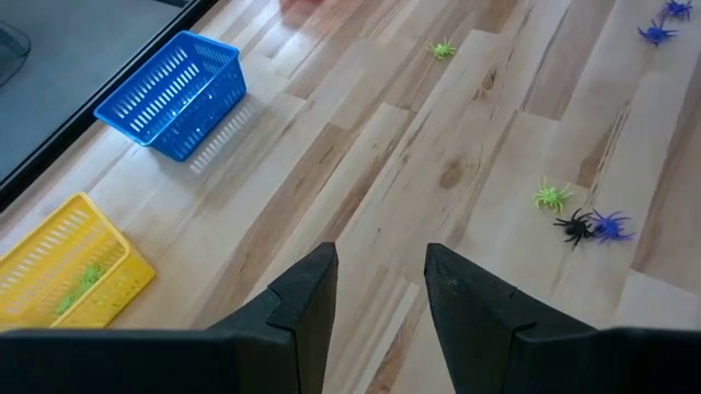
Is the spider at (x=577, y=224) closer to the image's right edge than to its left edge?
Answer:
Yes
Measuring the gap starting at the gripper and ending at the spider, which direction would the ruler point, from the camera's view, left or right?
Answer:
Right
